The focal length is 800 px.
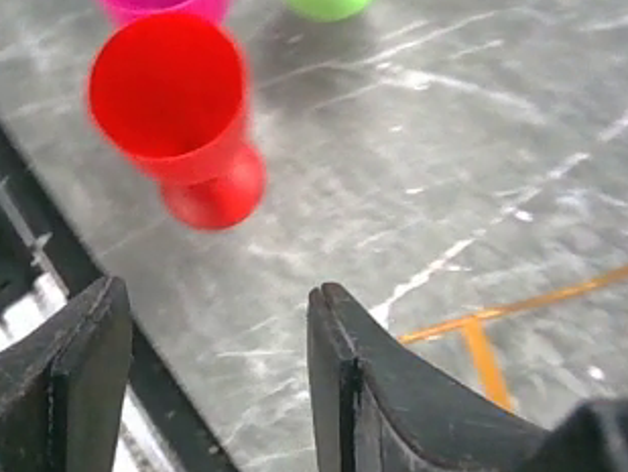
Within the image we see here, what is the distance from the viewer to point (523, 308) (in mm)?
546

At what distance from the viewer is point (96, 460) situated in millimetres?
117

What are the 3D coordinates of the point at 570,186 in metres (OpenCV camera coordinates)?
(0.175, -0.035, 0.563)

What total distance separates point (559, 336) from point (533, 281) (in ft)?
0.13

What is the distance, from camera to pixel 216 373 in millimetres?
536

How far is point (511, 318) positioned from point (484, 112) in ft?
0.48

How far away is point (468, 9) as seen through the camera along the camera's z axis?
591 mm

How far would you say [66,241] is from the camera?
0.56 meters

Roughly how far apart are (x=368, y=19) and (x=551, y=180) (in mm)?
174

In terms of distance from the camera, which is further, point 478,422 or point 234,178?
point 234,178

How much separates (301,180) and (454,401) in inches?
18.82

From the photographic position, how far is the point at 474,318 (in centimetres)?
54.4

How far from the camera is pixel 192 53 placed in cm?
43.9

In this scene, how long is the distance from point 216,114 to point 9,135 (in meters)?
0.20

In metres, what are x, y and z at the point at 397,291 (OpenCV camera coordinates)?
(0.055, 0.037, 0.548)

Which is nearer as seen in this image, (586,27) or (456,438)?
(456,438)

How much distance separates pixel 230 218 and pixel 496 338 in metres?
0.19

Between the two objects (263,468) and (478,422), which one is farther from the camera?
(263,468)

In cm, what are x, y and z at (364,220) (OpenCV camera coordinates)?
(3.4, -1.1, 55.8)

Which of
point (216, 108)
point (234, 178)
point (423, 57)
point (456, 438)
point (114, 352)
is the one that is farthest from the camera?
point (423, 57)

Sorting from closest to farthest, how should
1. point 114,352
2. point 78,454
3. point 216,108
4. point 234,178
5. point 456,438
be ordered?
point 456,438, point 78,454, point 114,352, point 216,108, point 234,178

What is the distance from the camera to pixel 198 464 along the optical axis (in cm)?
53.4

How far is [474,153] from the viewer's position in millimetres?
568
